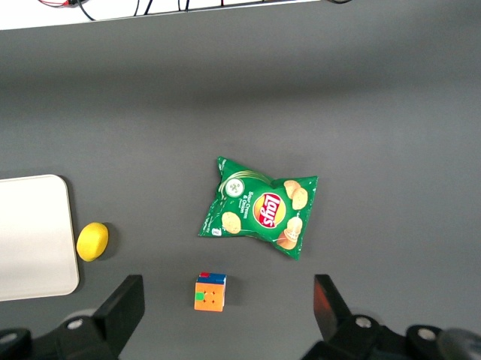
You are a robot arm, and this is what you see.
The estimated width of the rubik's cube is 5.4 cm.
